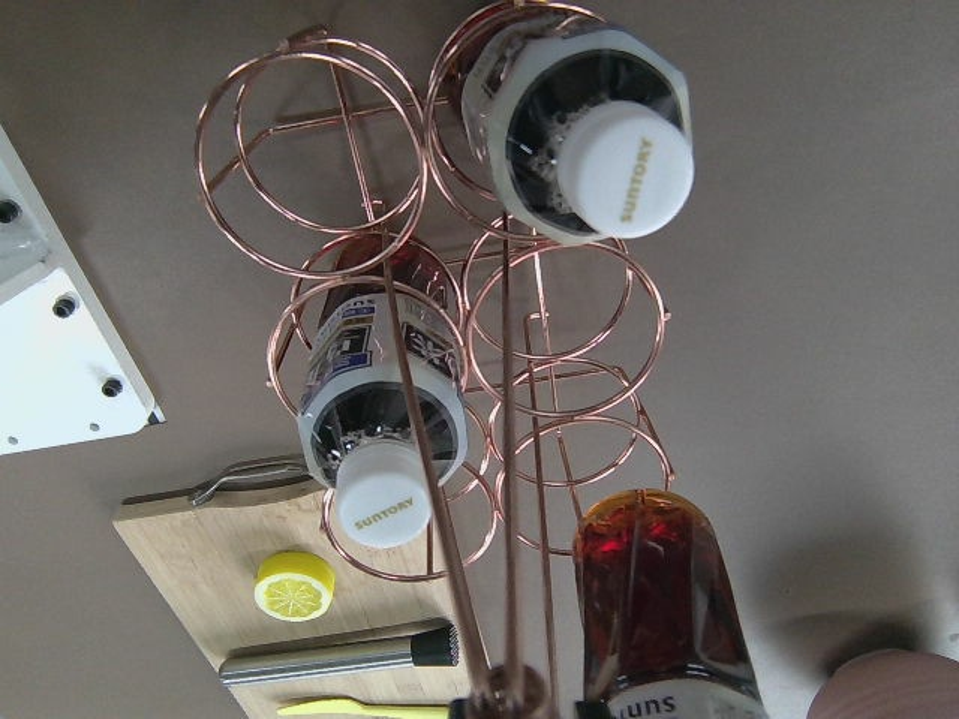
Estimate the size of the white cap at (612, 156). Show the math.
Physical size ≈ 3.5 cm
Endpoints: (576, 120), (672, 216)
Size in the image = √((672 − 576)² + (216 − 120)²) = 136 px
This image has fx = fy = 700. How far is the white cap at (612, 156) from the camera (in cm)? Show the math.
Depth = focal length × physical size ÷ size in the image = 700 × 3.5 ÷ 136 = 18.0 cm
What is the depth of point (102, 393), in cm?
44.8
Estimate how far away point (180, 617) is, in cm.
57.3
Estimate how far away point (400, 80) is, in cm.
35.2
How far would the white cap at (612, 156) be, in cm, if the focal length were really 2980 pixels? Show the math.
Depth = focal length × physical size ÷ size in the image = 2980 × 3.5 ÷ 136 = 76.7 cm
